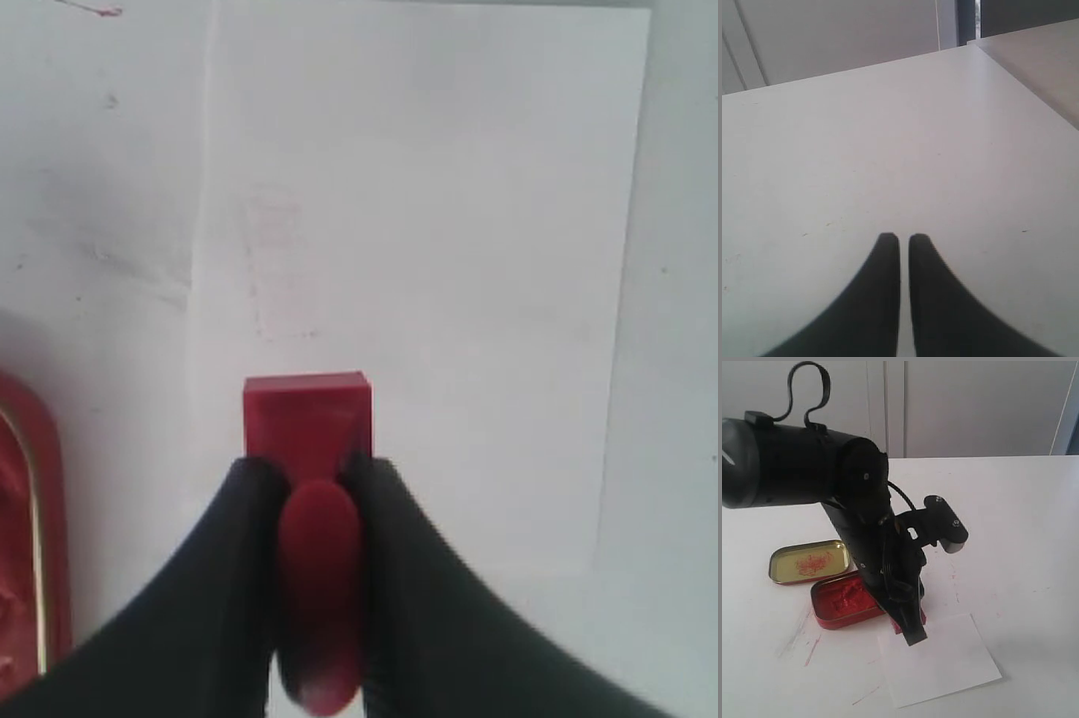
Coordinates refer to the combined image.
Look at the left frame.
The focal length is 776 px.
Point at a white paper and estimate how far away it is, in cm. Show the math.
Pixel: (446, 203)
Edges: (193, 266), (619, 299)
Size in pixels = √((619 − 193)² + (299 − 266)²) = 427 px
Real size ≈ 10.8 cm
Distance from the camera = focal length × real size / size in pixels = 776 × 10.8 / 427 = 19.6 cm
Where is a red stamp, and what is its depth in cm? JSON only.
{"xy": [307, 419], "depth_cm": 11.6}
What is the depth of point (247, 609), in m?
0.08
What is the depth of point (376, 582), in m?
0.09
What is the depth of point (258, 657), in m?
0.09
